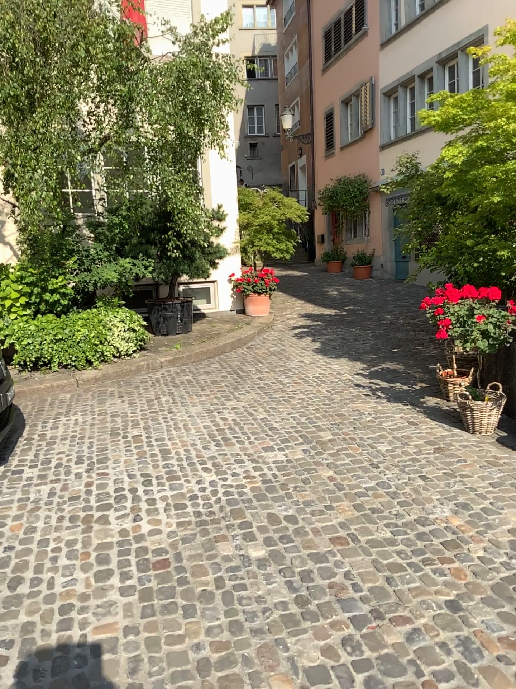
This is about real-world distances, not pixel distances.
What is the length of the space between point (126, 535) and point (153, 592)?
541 mm

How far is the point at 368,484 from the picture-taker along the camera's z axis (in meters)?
3.51

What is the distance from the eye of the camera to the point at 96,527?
3.06m

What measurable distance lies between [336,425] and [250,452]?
0.85 meters

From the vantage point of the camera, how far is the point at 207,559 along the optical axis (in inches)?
107

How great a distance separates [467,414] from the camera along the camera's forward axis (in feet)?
14.3

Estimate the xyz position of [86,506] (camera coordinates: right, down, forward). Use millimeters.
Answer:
(-1004, 947, 3312)

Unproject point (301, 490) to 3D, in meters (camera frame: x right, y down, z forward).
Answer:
(0.25, 0.89, 3.47)

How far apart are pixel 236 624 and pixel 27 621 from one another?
2.82 ft

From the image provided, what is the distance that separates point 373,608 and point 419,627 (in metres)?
0.19

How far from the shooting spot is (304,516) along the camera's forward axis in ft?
10.3

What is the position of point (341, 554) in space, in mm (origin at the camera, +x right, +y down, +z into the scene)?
(395, 1016, 2742)

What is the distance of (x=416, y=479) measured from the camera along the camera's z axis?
3.55m

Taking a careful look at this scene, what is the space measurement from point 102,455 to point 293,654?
7.89 feet

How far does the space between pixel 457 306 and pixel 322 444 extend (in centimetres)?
146

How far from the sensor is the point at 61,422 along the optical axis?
497cm

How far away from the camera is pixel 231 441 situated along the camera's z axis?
4.34 metres

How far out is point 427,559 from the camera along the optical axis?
2.68 m
